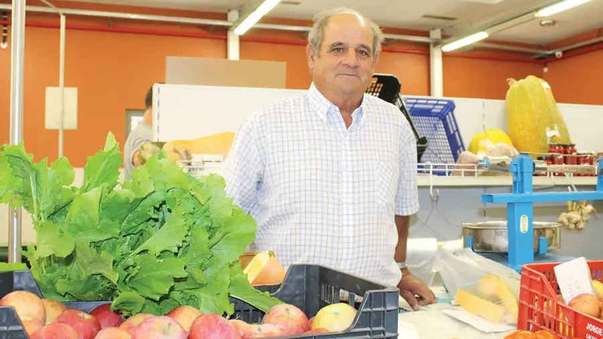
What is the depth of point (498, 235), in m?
2.213
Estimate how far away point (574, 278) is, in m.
1.397
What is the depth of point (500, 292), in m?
1.865
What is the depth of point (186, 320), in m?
0.760
